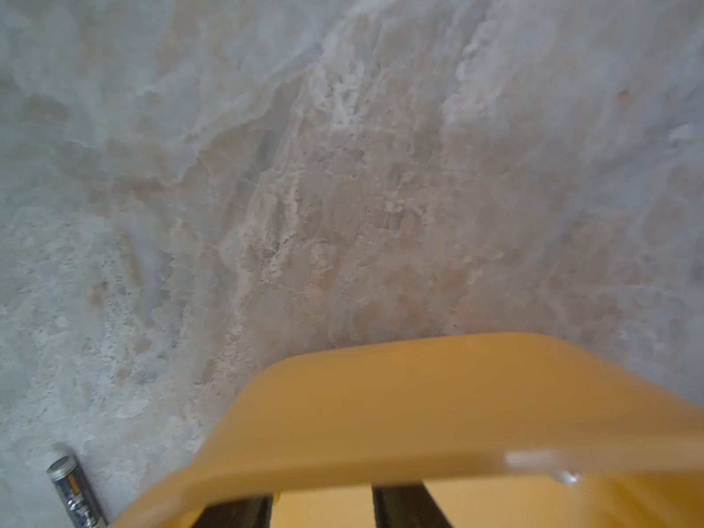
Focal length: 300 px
What is the depth gap between the gripper fingertips and the dark battery, along the approach direction only?
Answer:
1.4cm
Estimate the left/right move needed to align the gripper with the dark battery.
Answer:
11.2cm left
wrist camera vertical offset from the gripper axis to the dark battery
Answer:
4.9cm down
